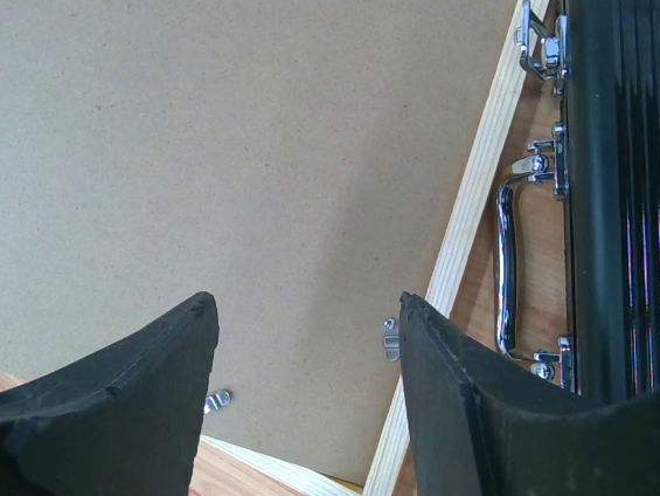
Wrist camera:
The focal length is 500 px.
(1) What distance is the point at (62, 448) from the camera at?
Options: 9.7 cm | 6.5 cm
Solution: 6.5 cm
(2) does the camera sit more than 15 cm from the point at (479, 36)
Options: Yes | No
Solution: Yes
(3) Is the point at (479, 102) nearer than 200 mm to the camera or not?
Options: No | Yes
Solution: No
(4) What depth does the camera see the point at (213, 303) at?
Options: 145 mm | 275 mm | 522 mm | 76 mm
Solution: 145 mm
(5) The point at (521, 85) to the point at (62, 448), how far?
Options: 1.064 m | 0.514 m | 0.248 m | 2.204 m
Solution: 0.248 m
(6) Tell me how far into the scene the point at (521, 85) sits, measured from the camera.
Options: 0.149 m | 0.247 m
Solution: 0.247 m
